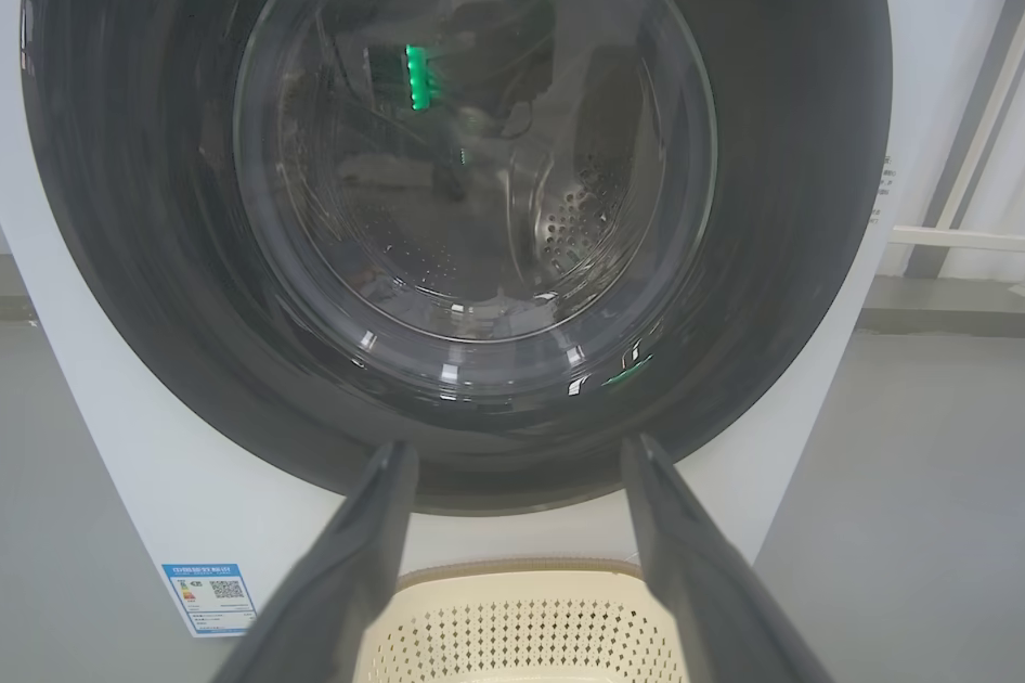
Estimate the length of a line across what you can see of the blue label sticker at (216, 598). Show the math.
Physical size ~ 7.0 cm
Opposite edges: (179, 600), (250, 598)
Size in the image = sqrt((250 - 179)**2 + (600 - 598)**2) = 71 px
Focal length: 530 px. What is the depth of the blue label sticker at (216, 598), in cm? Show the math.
Depth = focal length * physical size / size in the image = 530 * 7.0 / 71 = 52.3 cm
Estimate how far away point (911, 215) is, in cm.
141.0
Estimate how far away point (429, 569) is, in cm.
48.8
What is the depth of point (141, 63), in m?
0.267
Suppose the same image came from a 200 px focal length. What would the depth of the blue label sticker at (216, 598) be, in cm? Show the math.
Depth = focal length * physical size / size in the image = 200 * 7.0 / 71 = 19.7 cm
